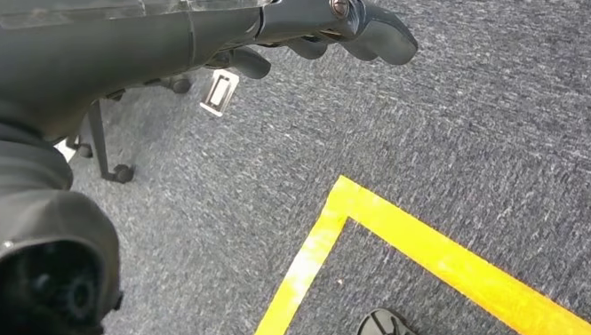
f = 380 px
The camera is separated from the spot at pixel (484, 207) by 21 in.
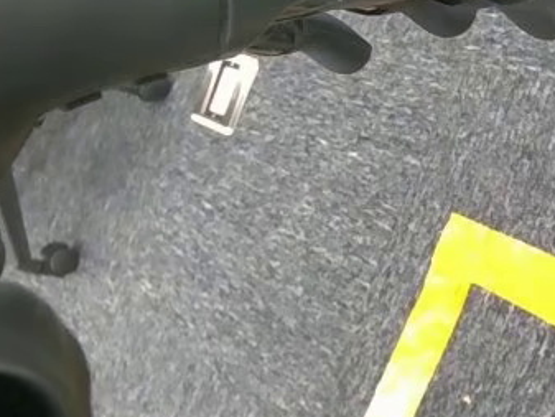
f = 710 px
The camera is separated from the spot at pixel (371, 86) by 33 in.
